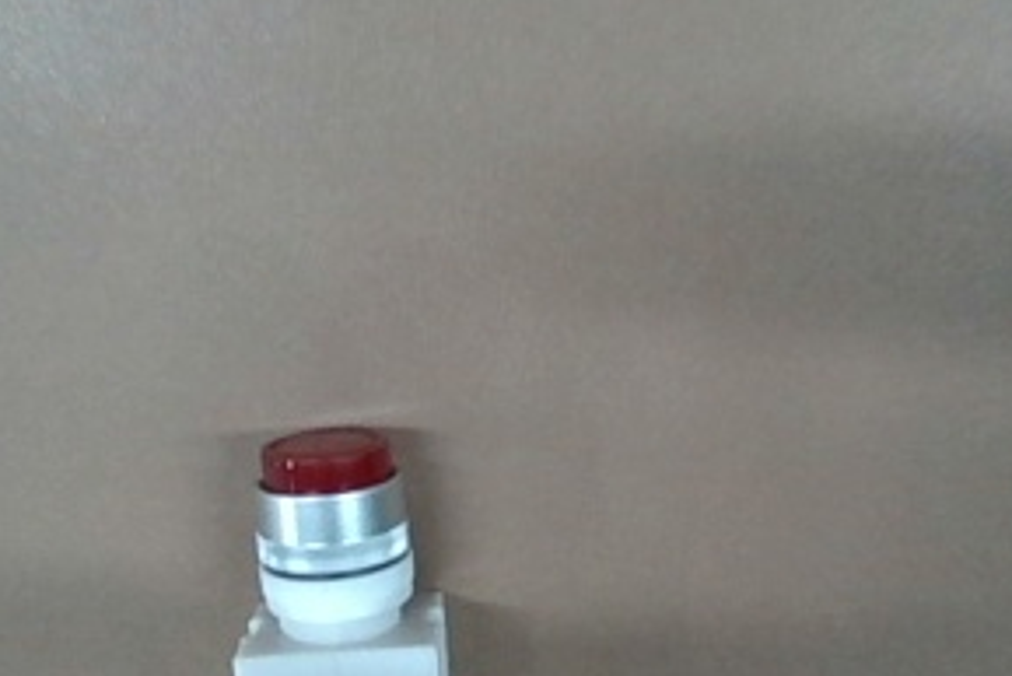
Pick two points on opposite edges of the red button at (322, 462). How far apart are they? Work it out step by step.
Actual size ≈ 2.3 cm
Opposite edges: (264, 462), (393, 462)
Size in pixels = 393 − 264 = 129 px
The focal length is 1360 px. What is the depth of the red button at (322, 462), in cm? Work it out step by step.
Depth = focal length × actual size / size in pixels = 1360 × 2.3 / 129 = 24.2 cm
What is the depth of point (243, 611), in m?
0.270
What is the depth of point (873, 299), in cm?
25.1
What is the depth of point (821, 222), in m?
0.247
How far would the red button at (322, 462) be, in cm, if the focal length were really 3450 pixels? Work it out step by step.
Depth = focal length × actual size / size in pixels = 3450 × 2.3 / 129 = 61.5 cm
